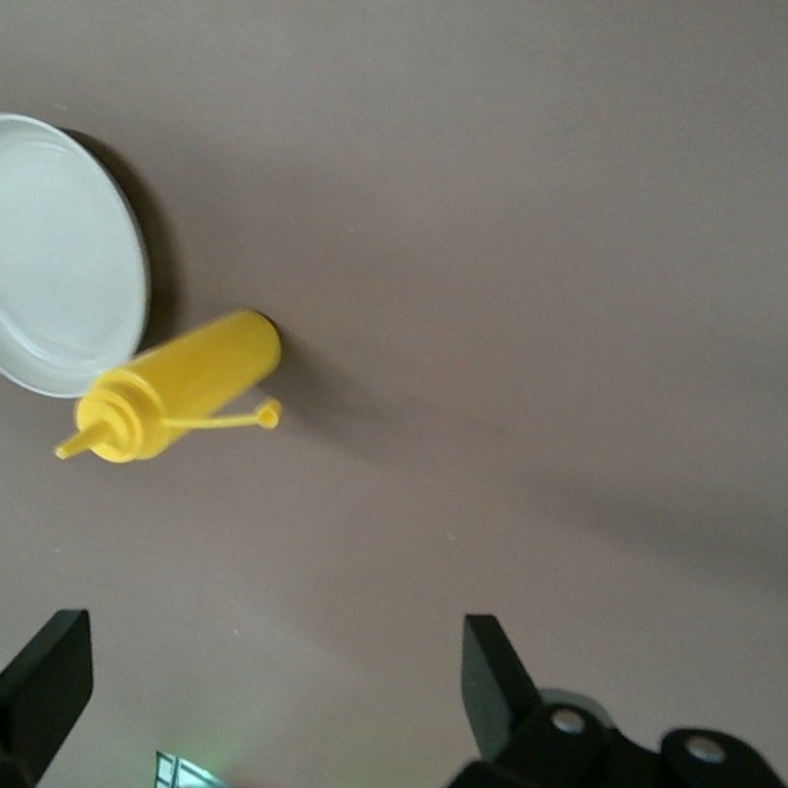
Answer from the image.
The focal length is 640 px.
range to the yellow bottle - 32 centimetres
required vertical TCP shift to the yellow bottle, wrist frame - up: 4 centimetres
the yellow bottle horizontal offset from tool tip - left: 7 centimetres
